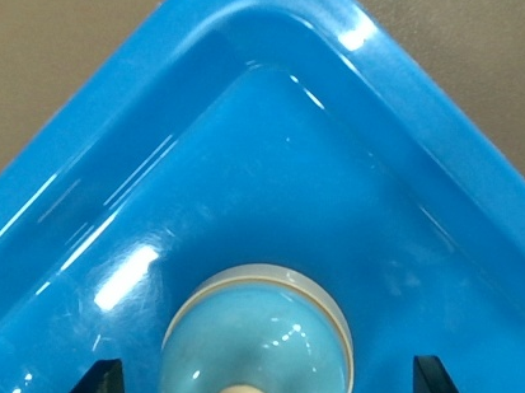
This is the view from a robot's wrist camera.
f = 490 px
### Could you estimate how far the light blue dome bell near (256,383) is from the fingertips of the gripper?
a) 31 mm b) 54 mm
a

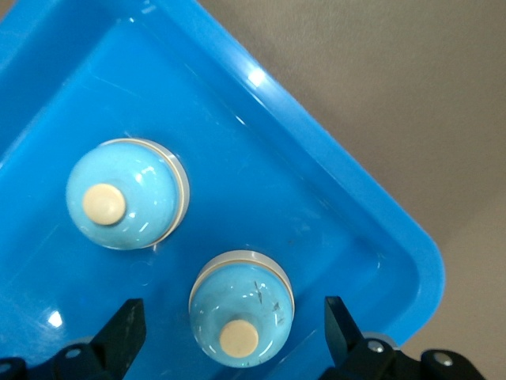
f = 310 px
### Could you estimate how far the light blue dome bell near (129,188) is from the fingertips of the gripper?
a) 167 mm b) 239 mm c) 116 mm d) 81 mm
d

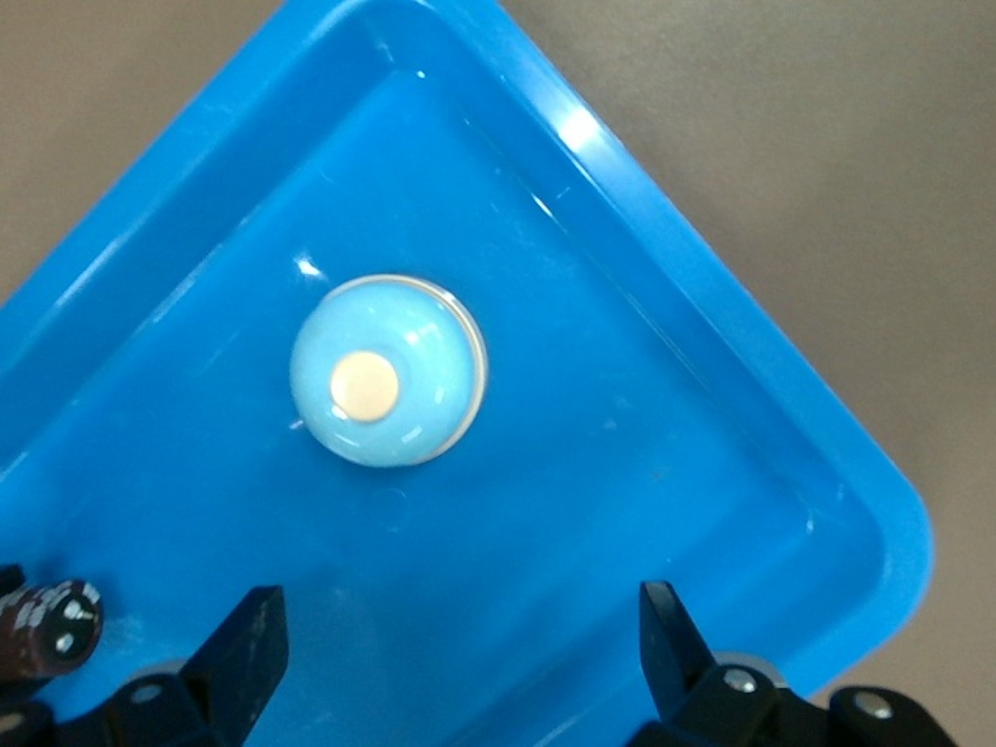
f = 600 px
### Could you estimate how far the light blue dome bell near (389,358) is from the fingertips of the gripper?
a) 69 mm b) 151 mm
a

